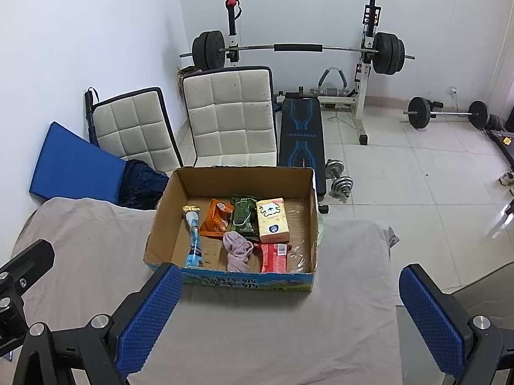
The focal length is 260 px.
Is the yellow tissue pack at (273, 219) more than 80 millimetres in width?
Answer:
no
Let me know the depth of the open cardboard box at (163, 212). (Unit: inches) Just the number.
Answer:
20.6
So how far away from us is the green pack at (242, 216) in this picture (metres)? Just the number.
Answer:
0.571
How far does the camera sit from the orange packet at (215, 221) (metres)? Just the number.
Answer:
0.568
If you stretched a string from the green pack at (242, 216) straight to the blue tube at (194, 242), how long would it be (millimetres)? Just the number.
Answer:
125
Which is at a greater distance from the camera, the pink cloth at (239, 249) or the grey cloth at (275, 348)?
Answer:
pink cloth
